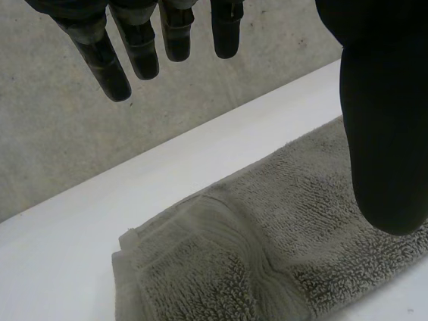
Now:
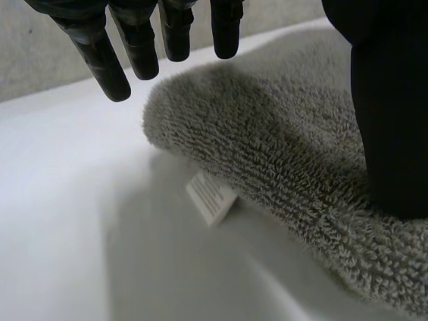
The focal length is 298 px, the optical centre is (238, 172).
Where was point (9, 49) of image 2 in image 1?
[115, 122]
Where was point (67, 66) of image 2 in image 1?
[160, 128]
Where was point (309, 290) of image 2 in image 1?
out of view
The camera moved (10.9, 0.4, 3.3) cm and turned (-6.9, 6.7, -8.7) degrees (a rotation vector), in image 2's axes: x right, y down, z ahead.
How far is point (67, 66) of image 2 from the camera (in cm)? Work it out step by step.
Same point in image 1: (160, 128)
Lens distortion: small
With the camera's turn undone = (160, 128) rotated by (6.9, -6.7, 8.7) degrees = (130, 73)
Parallax in x = 130 - 67 = 63 px
Pixels from centre = 130 - 238 = -108 px
Depth = (focal length * move right - pixels from centre * move ahead) / parallax = (298 * 10.9 - (-108) * 3.3) / 63 = (3248.2 - (-356.4)) / 63 = 3604.6 / 63 = 57.2 cm
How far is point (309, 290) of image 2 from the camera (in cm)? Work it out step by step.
Same point in image 1: out of view, so can't triangulate
Estimated depth ~ 25.8 cm
